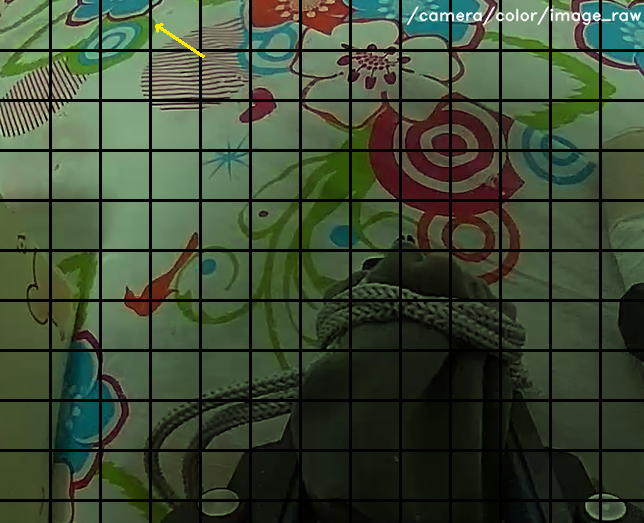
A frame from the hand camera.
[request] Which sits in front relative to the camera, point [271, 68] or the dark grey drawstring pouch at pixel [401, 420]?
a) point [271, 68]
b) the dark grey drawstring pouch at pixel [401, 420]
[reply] b
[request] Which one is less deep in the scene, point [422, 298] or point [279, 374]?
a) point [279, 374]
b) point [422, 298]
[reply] b
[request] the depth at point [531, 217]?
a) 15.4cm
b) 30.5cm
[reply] a
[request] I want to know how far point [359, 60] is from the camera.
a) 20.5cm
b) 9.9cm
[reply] a
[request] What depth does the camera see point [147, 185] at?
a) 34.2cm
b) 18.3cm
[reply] b
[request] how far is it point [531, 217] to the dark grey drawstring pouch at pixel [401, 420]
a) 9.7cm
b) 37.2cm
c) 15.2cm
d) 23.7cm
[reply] a
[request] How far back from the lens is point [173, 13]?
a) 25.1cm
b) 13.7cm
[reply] a
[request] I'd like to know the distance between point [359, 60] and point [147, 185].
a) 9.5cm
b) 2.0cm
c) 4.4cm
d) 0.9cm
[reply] a
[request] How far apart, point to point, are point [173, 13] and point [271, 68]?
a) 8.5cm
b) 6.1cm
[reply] a
